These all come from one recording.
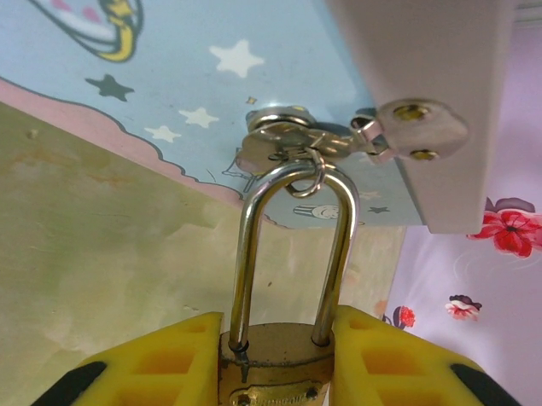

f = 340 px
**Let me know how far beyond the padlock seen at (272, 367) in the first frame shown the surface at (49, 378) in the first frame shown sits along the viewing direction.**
~1.2 inches

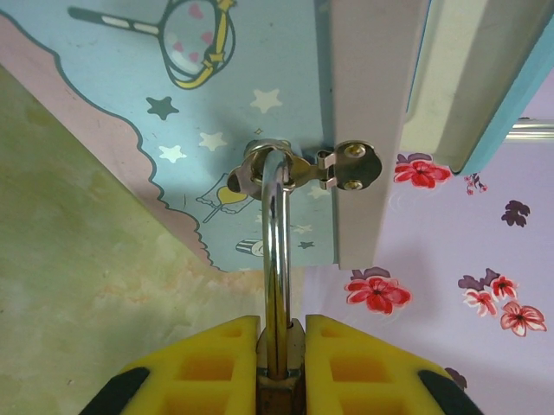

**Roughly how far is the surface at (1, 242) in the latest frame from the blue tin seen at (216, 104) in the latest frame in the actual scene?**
~2.6 inches

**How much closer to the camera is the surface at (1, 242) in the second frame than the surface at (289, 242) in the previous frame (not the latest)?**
5.2 inches

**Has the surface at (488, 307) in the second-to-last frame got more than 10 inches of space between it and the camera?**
yes

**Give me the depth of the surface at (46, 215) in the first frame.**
~3.8 inches

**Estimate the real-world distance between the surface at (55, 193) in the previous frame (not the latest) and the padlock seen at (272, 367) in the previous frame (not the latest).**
~3.0 inches

